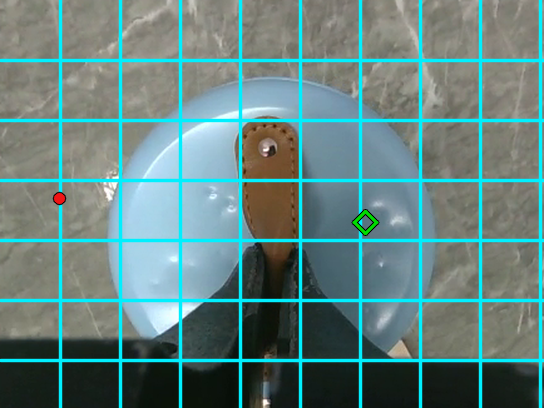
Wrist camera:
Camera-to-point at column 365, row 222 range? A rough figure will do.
6in.

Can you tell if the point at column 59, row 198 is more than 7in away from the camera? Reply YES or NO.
YES.

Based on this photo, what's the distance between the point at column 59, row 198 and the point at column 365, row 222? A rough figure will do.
11in.

